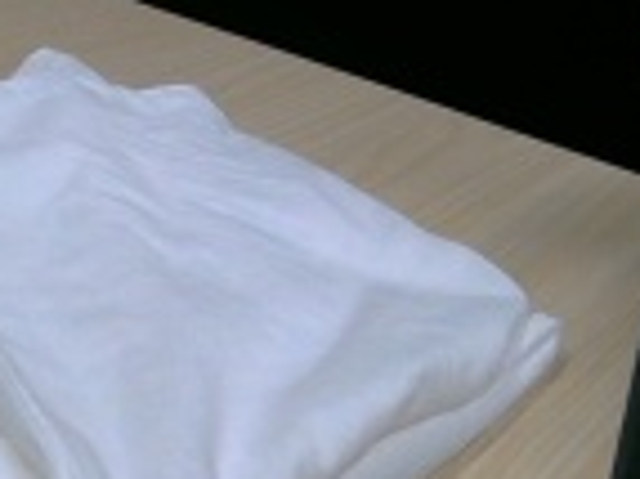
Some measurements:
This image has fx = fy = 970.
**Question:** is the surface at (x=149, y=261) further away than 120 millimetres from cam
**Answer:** Yep

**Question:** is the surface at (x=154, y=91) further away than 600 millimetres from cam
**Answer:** Nope

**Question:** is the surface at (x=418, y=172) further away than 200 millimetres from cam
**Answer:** Yep

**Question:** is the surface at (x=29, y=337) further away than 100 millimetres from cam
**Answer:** Yep

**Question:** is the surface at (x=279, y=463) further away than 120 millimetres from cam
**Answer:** Yep

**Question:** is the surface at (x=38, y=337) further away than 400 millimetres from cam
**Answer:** Nope

